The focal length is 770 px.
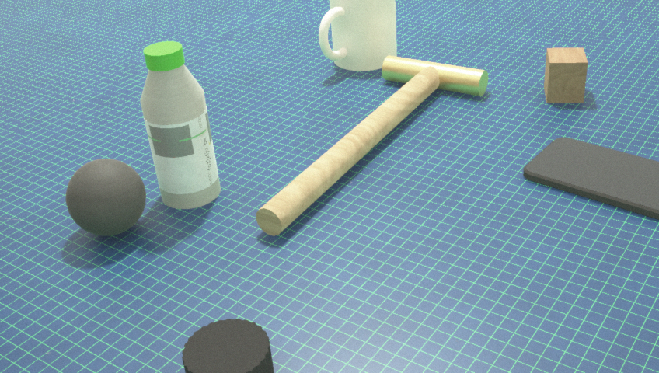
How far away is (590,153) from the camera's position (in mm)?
657

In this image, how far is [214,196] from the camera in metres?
0.652

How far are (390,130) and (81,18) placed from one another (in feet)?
1.950

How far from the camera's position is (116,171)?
59.1 cm

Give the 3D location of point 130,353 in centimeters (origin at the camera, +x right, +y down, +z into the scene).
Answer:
(-13.0, 10.9, 50.0)

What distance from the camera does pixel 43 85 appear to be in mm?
900

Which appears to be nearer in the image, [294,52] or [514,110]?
[514,110]

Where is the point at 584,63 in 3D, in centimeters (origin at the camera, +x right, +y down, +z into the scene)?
(24.4, -11.8, 73.5)

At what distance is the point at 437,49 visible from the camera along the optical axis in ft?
2.965

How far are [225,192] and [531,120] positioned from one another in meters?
0.301

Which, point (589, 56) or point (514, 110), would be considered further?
point (589, 56)

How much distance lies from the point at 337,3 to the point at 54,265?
0.421m

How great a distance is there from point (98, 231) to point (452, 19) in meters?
0.575

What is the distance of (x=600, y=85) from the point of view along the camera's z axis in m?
0.787

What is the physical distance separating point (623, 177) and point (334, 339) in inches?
11.27

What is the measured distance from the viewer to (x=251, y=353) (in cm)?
45.5

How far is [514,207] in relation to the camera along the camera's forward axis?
2.001 feet

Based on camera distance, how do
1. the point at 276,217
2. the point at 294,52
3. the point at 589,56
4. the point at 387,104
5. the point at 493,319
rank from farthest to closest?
the point at 294,52
the point at 589,56
the point at 387,104
the point at 276,217
the point at 493,319

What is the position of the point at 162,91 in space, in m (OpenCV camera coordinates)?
(-0.130, -0.074, 0.595)

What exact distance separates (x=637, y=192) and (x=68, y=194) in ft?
1.452

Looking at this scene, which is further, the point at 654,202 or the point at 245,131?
the point at 245,131

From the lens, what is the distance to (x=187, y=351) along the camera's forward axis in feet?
1.513

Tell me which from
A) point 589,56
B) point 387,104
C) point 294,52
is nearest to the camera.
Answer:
point 387,104
